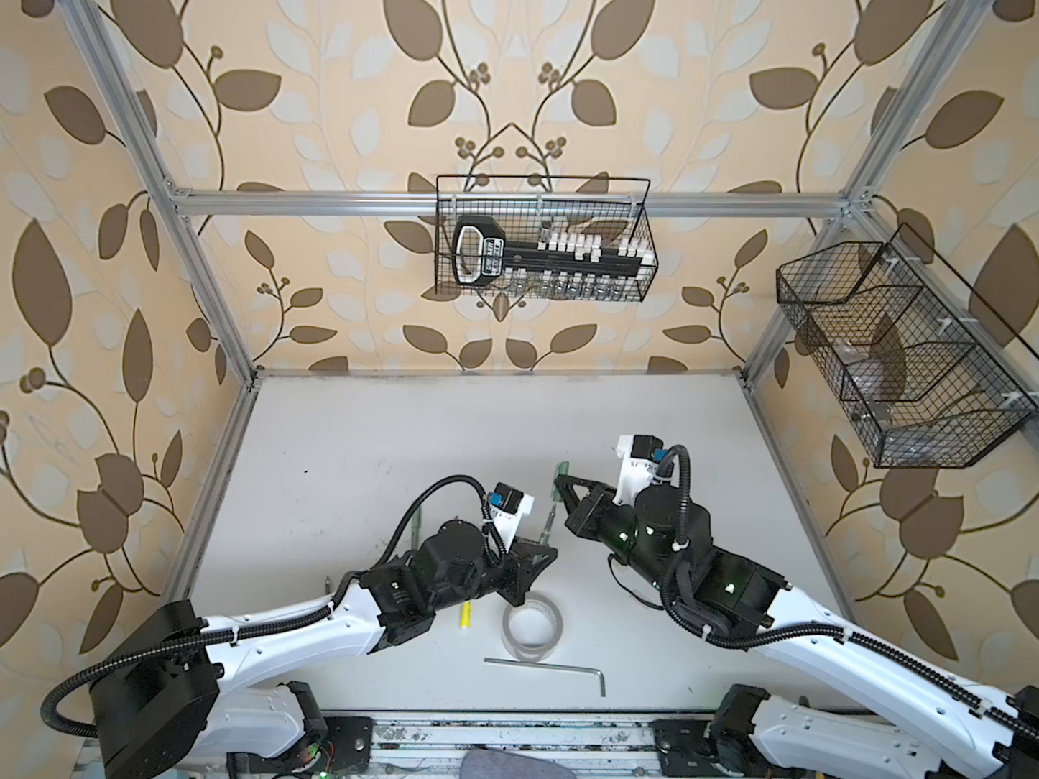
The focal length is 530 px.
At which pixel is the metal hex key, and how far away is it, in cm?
(550, 666), 82.7 cm
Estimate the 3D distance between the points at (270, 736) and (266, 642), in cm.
20.2
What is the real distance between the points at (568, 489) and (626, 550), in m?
0.130
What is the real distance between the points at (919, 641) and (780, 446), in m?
0.455
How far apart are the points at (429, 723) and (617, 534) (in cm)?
42.6
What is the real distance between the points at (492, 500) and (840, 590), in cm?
72.8
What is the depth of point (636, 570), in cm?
59.2
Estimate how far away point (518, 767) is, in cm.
70.7
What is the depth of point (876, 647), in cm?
46.3
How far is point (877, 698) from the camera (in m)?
0.454
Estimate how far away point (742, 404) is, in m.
1.170
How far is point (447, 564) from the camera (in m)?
0.580
